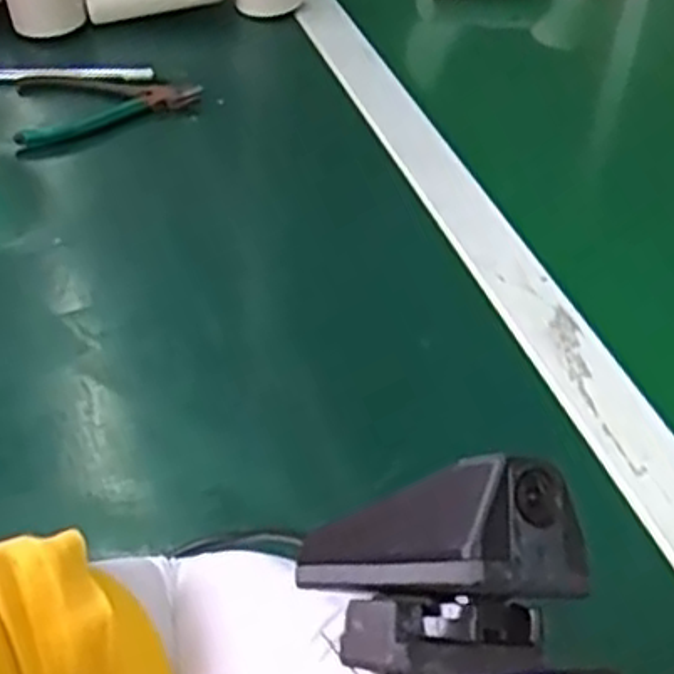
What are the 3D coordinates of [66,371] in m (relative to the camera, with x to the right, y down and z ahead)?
(-0.132, 0.016, 0.486)

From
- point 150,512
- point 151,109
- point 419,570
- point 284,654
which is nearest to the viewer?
point 419,570

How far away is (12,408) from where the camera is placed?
0.470 m

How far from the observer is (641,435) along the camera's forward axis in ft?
1.548

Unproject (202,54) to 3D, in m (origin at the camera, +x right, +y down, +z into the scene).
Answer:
(-0.106, -0.221, 0.761)

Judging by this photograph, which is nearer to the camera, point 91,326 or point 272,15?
point 91,326

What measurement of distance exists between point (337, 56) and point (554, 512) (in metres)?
0.579

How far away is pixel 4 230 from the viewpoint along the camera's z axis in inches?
21.96

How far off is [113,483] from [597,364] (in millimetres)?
244

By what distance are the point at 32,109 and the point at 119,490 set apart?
12.50 inches

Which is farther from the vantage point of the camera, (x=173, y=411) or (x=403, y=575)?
(x=173, y=411)

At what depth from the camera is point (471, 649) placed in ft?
0.676

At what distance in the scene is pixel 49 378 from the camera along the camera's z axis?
48.3cm

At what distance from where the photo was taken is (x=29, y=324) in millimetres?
506

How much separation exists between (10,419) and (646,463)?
0.293 metres

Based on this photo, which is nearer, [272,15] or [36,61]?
[36,61]

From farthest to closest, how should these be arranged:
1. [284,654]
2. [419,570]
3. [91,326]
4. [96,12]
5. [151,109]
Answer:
[96,12]
[151,109]
[91,326]
[284,654]
[419,570]

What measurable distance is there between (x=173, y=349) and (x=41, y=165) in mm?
187

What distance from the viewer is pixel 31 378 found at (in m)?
0.483

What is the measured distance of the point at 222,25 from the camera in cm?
75.8

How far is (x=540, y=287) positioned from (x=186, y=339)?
195 mm

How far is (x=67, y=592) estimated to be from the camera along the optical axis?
0.850 feet

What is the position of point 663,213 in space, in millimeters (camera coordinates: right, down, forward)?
(374, -142, 1140)
